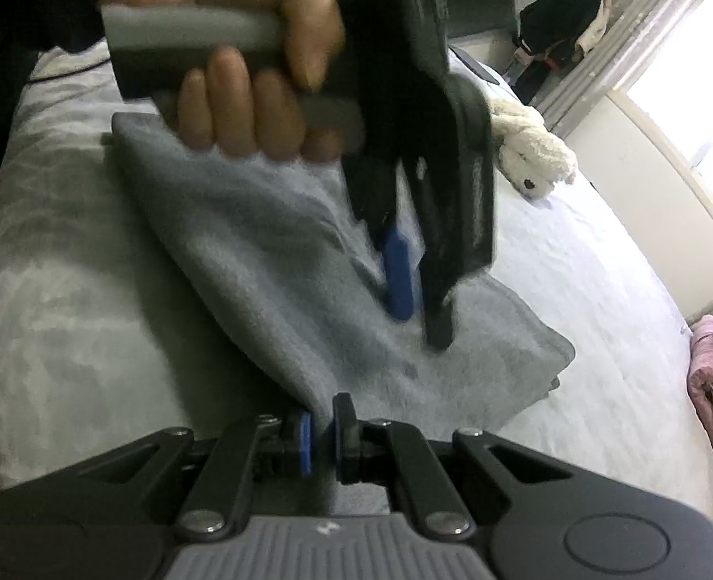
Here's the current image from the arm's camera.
<question>How distant is the bed near 601,286 from the spot at 366,444, in m? A rough figure will do. Tell me briefly.</question>
<answer>Estimated: 0.67 m.</answer>
<question>depth of the spot at 428,37 relative to the spot at 366,444, how much more
Use m. A rough figure will do. Tell me briefly.</question>
<answer>About 0.05 m.</answer>
<question>Next, the distance between the spot at 7,194 and the spot at 428,37. Use m. A rough figure will do. Tell me briefly.</question>
<answer>It's about 0.24 m.</answer>
<question>Give the depth of the bed near 601,286 relative to the camera. Use m. A rough figure will do. Tell me briefly.</question>
<answer>It's about 0.62 m away.</answer>
<question>So how far is the spot at 120,134 from the spot at 552,122, in m? A rough figure will do. Tell me briefly.</question>
<answer>Around 2.78 m.</answer>
<question>How far away does the spot at 120,134 sit from the point where this was shot, in m? A rough figure will do. Tell me briefly.</question>
<answer>I'd estimate 0.21 m.</answer>
